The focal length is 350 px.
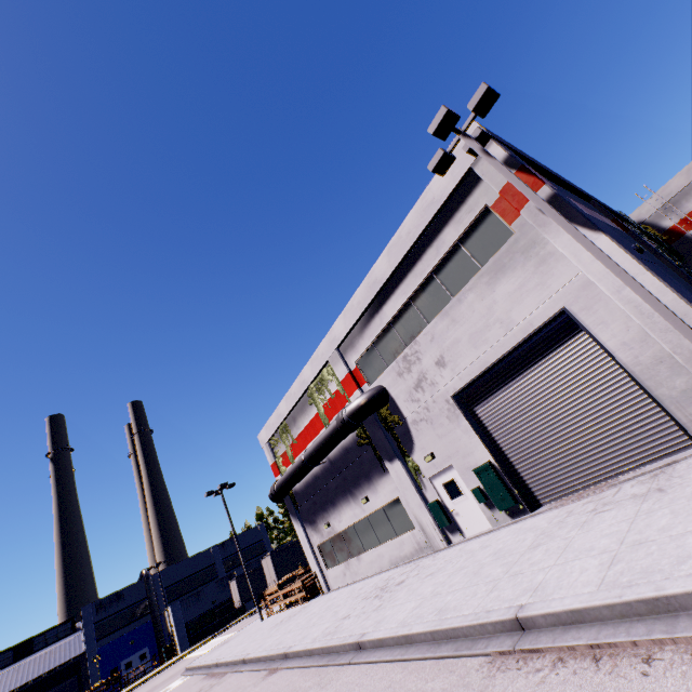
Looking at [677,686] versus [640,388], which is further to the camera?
[640,388]

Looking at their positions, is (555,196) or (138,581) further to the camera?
(138,581)

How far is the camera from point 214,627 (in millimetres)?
41000

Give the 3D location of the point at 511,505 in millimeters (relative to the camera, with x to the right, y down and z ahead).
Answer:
(5599, 5380, 11672)

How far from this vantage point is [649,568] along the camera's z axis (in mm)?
4629

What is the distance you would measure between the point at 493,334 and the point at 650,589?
8.44 meters

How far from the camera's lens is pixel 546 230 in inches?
397

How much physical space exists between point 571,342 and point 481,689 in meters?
8.86

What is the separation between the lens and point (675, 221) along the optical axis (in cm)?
2391

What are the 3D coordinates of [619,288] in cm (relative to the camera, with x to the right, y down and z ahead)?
(706, -150, 895)

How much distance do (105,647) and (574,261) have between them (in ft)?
204

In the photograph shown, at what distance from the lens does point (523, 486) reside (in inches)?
465

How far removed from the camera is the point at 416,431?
580 inches

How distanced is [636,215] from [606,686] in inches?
1232

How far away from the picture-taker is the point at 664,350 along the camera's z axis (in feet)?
28.1

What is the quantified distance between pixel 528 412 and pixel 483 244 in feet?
19.2

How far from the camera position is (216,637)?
3719 centimetres

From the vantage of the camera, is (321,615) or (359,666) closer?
(359,666)

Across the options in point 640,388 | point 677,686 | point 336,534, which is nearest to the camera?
point 677,686

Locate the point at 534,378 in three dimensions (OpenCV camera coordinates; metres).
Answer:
(6.11, 1.07, 11.21)

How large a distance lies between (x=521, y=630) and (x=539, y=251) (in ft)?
31.0

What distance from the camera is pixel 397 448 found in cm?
1566

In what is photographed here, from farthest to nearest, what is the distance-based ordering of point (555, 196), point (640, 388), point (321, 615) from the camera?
point (321, 615) → point (555, 196) → point (640, 388)
